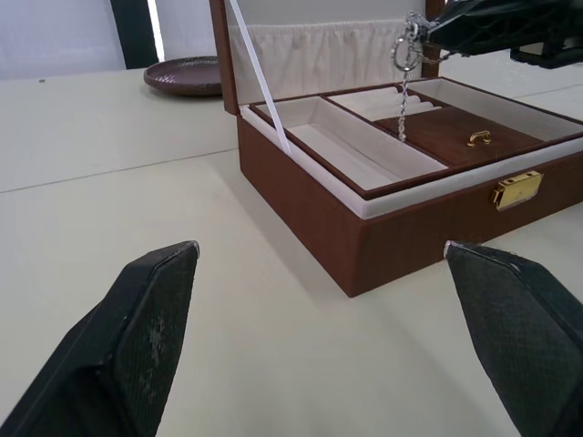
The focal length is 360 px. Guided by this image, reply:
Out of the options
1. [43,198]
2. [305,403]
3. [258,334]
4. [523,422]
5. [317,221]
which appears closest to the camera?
[523,422]

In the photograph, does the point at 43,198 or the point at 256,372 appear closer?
the point at 256,372

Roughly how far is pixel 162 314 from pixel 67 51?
32.80 inches

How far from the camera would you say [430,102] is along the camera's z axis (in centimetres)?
30.5

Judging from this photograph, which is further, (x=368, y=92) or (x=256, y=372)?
(x=368, y=92)

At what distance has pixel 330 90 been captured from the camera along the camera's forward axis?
340mm

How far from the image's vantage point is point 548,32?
196 millimetres

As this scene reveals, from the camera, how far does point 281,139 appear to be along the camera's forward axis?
0.231 meters

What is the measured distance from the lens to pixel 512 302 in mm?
72

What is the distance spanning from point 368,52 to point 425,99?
3.08 inches

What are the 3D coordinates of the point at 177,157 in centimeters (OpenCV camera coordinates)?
(-10.8, -5.6, 34.2)

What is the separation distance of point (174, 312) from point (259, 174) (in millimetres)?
205

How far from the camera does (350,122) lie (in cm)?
27.6

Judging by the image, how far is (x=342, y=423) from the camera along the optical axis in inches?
5.59

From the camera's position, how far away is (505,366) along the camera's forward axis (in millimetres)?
75

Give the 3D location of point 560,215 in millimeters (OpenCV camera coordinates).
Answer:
(201, 0, 265)

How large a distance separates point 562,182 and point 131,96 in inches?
19.54

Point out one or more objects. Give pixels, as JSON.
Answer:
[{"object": "chain", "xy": [404, 68]}]
